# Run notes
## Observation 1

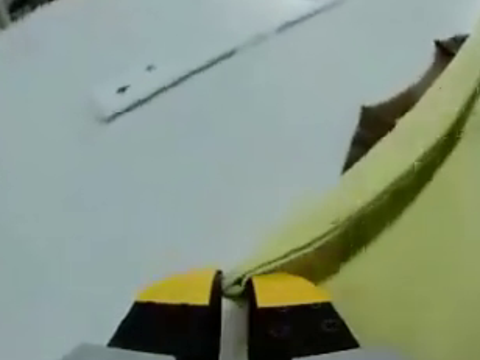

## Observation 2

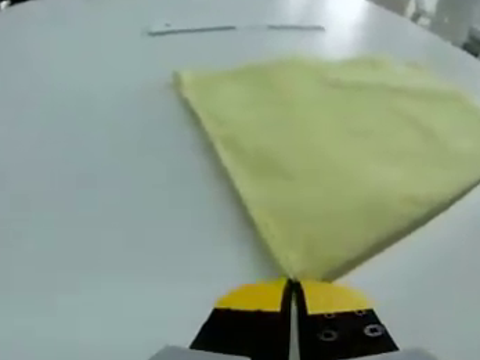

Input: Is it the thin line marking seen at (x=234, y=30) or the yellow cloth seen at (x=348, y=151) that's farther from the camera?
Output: The thin line marking is the farther one.
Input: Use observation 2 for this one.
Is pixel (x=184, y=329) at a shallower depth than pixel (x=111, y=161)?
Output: yes
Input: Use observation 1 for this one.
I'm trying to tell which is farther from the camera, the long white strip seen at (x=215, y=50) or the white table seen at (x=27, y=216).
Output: The long white strip is more distant.
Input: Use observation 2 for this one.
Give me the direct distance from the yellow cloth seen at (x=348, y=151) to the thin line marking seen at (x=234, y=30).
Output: The distance is about 0.297 m.
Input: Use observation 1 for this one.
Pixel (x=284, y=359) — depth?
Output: Depth: 0.069 m.
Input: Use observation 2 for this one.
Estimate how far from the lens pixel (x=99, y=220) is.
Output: It's about 0.157 m away.
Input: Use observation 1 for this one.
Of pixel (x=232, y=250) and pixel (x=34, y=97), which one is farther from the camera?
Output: Looks like pixel (x=34, y=97).
